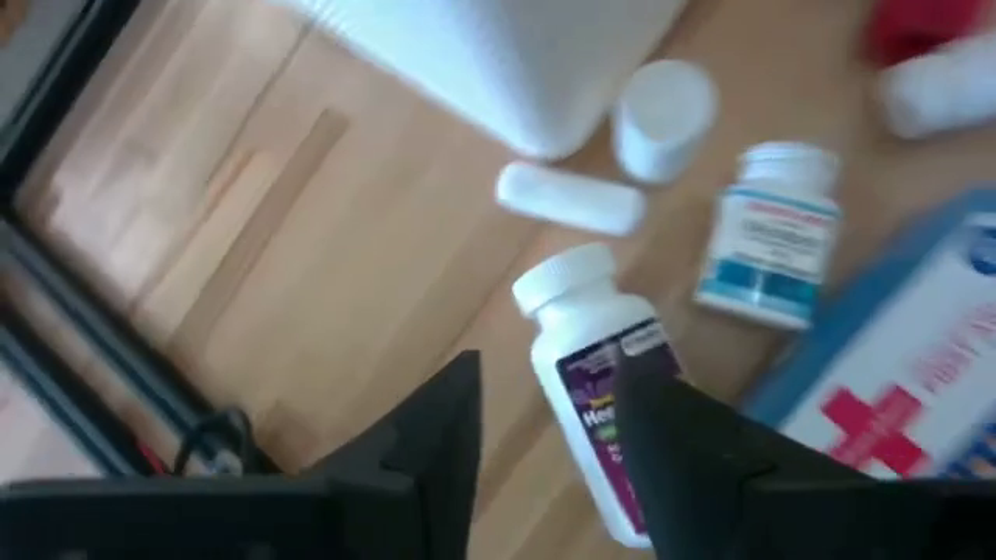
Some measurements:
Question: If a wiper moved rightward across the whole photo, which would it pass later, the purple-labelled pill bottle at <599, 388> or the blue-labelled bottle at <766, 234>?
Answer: the blue-labelled bottle

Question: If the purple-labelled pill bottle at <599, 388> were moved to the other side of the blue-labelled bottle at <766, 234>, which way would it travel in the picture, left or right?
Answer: right

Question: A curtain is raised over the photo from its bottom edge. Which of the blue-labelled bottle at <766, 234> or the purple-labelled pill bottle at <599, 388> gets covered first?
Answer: the purple-labelled pill bottle

